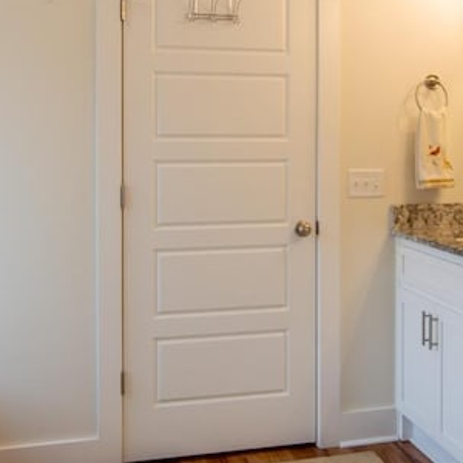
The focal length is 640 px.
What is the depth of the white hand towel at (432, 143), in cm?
283.8
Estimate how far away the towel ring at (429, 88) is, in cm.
291.6
